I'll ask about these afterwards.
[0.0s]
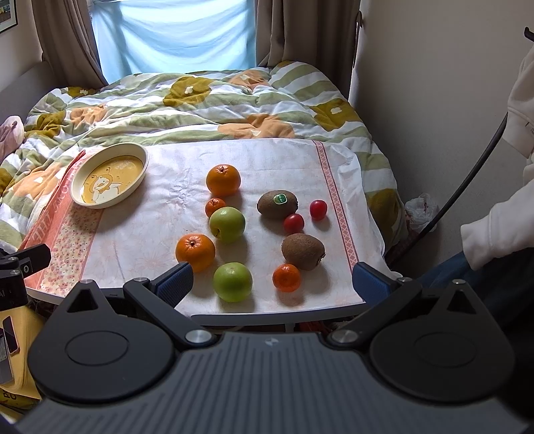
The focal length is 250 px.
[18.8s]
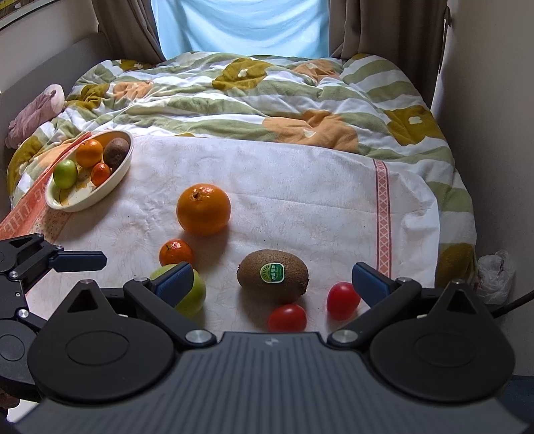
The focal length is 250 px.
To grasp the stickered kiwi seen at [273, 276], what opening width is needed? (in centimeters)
4.5
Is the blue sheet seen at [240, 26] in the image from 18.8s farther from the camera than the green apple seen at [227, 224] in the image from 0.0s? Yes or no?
yes
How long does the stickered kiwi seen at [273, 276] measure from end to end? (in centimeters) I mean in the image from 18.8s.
6.4
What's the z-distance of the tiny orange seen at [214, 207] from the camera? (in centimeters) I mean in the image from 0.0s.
39.6
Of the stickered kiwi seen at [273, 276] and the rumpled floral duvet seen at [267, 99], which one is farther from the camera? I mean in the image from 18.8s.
rumpled floral duvet
